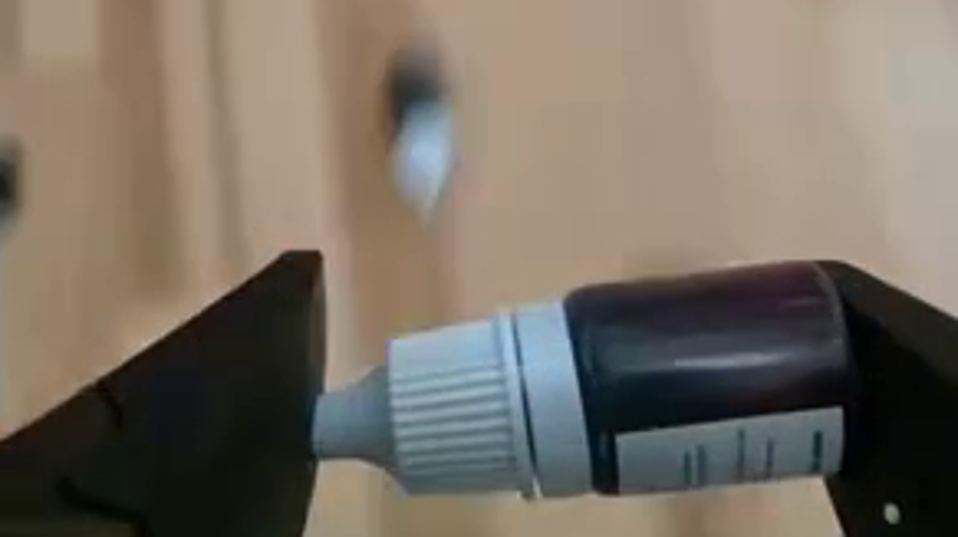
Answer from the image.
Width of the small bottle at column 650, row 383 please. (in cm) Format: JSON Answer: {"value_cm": 1.6}
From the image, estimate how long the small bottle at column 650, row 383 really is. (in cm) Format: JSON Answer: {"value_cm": 4.6}
